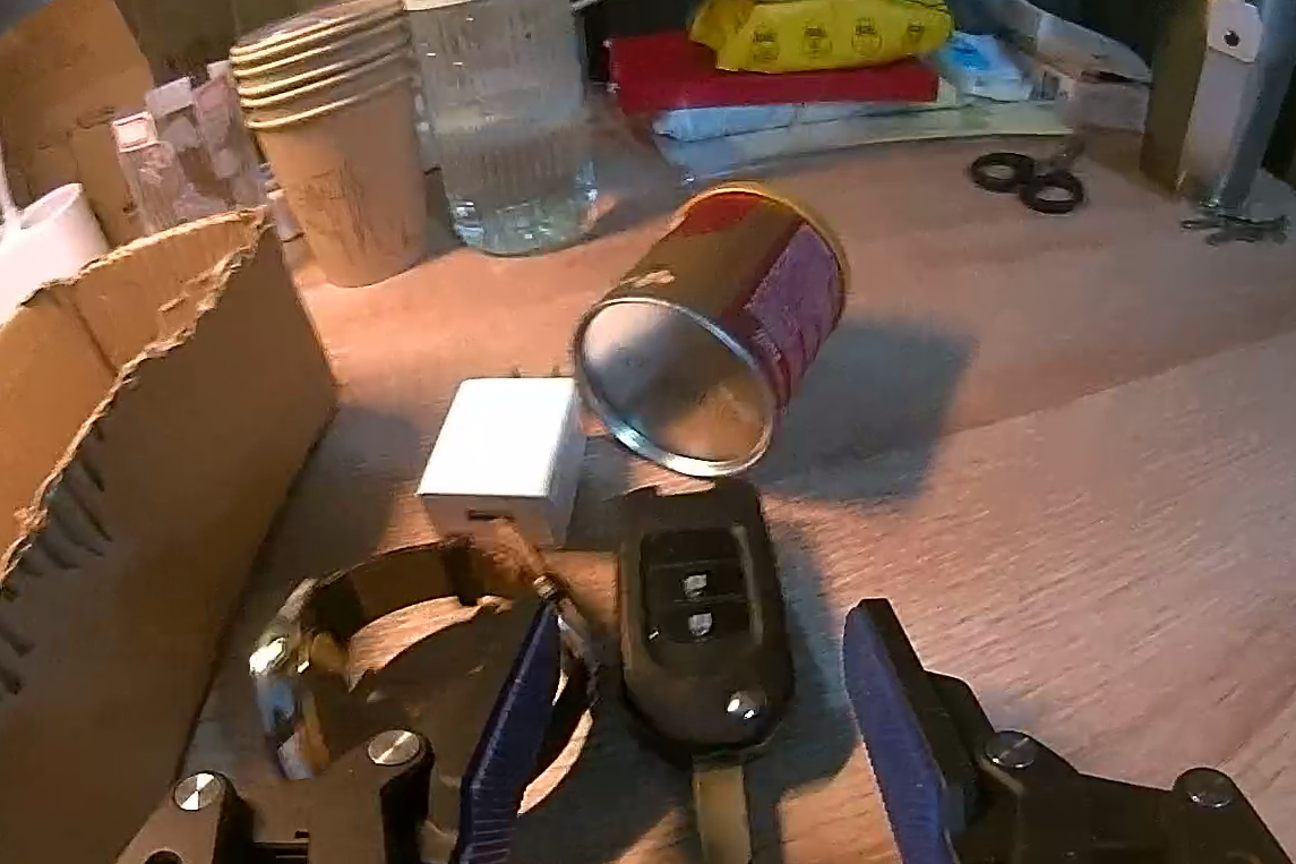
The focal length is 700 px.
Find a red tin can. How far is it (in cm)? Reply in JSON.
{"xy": [723, 326], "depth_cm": 14.7}
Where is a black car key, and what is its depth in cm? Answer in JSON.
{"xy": [706, 643], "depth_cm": 12.8}
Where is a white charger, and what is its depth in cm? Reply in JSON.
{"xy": [508, 462], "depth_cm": 16.2}
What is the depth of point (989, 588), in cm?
15.4
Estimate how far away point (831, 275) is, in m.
0.181
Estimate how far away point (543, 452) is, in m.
0.163
